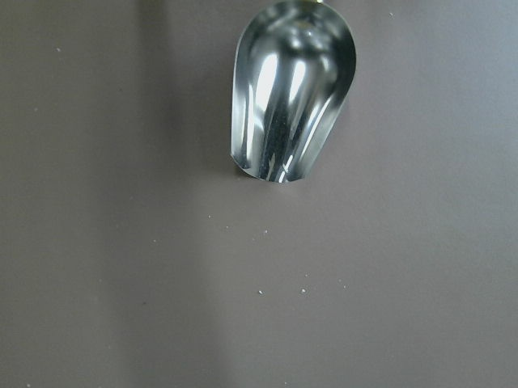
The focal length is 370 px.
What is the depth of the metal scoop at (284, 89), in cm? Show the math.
Real size ≈ 9.4 cm
Opposite edges: (234, 82), (343, 98)
Apparent size = √((343 - 234)² + (98 - 82)²) = 110 px
Depth = focal length × real size / apparent size = 370 × 9.4 / 110 = 31.6 cm
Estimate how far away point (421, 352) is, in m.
0.349
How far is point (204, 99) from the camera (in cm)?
34.0
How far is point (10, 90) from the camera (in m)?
0.338
